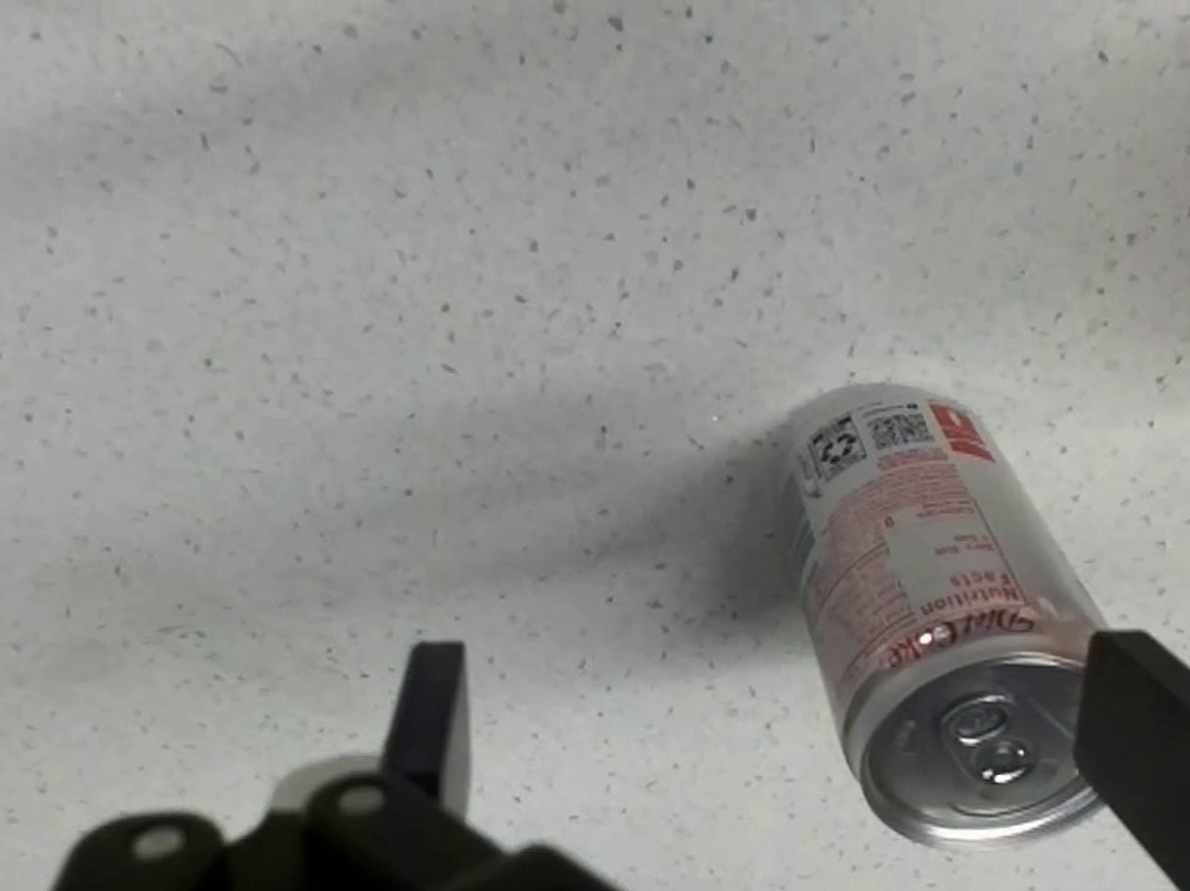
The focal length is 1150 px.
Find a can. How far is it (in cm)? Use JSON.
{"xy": [952, 617], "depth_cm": 21.7}
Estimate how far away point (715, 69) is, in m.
0.245
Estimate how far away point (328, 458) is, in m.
0.300
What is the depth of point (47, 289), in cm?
27.3
